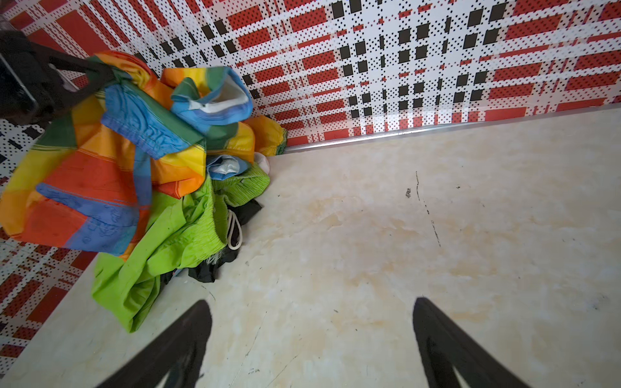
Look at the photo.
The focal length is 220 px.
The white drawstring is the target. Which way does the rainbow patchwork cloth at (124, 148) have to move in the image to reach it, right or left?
right
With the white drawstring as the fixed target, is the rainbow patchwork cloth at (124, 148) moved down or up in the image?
down
